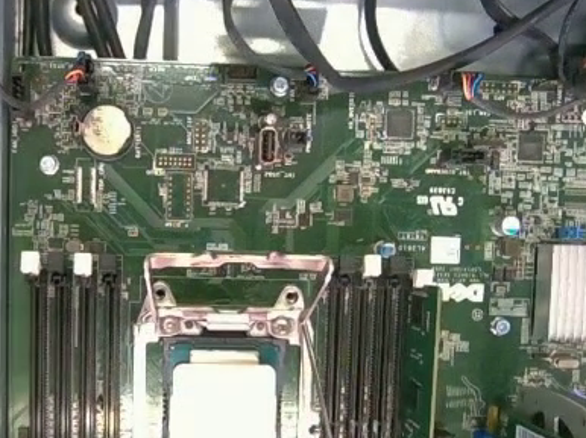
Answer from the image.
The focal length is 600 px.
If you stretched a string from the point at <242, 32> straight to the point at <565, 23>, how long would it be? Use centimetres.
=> Approximately 13.5 centimetres.
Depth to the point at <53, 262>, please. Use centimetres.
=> 22.5 centimetres, roughly.
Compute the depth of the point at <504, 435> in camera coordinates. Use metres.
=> About 0.253 metres from the camera.
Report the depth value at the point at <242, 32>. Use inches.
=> The point at <242, 32> sits about 10.8 inches away.
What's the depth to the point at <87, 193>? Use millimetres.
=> Estimated at 246 millimetres.
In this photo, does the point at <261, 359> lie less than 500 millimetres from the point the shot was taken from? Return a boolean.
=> True
